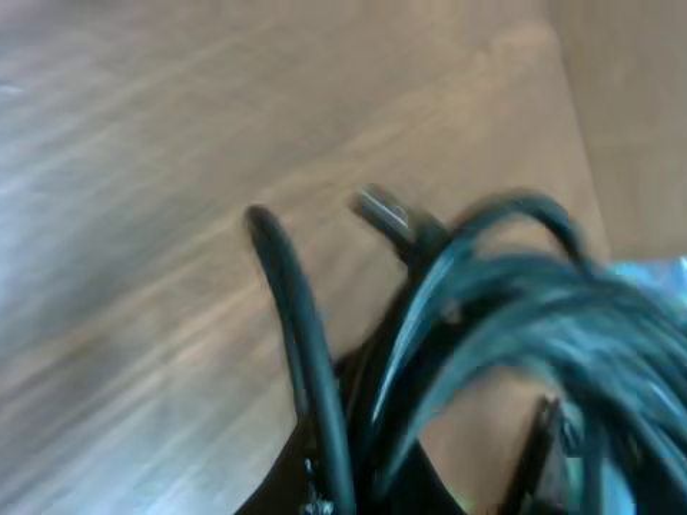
Pixel column 10, row 36 is at a depth of 178 millimetres.
Between pixel column 67, row 444 and pixel column 422, row 471, the object deeper in the scene is pixel column 67, row 444.
Looking through the camera, pixel column 163, row 226 is about 215 millimetres away.
Straight-line distance, pixel column 422, row 471 to pixel column 10, row 36: 209 millimetres.
In this image, the depth of pixel column 471, row 125 is roughly 447 millimetres.
From the viewpoint of this photo, pixel column 327, row 133 is 297 millimetres away.
